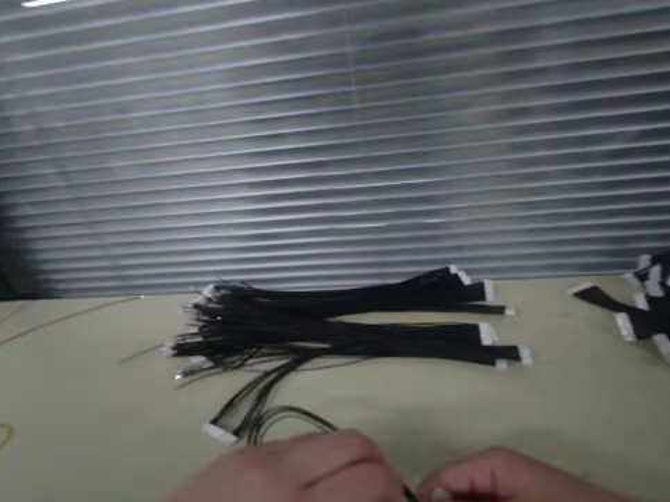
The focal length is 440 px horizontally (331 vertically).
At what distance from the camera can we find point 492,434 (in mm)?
305

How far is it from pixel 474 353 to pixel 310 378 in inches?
5.77

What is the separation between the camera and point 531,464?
0.728 ft

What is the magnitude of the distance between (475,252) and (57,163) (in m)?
0.54

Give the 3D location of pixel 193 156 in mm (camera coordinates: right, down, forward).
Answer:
(-165, -146, 512)

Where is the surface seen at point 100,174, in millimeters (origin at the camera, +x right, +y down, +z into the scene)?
(-293, -127, 541)

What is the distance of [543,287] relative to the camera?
499mm

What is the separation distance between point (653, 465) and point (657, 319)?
18.5 cm

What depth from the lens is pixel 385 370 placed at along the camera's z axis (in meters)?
0.38

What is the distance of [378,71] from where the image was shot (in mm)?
446

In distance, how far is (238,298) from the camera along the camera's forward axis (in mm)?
527

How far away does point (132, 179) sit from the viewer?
539mm

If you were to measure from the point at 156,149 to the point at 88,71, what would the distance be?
0.392 ft

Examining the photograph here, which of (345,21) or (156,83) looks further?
(156,83)

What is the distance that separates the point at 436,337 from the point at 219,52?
0.43m

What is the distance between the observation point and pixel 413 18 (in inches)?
16.51

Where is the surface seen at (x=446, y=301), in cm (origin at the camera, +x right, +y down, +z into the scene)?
(11.8, 7.2, 47.7)

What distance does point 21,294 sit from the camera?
2.111 ft

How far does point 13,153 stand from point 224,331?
0.40 metres
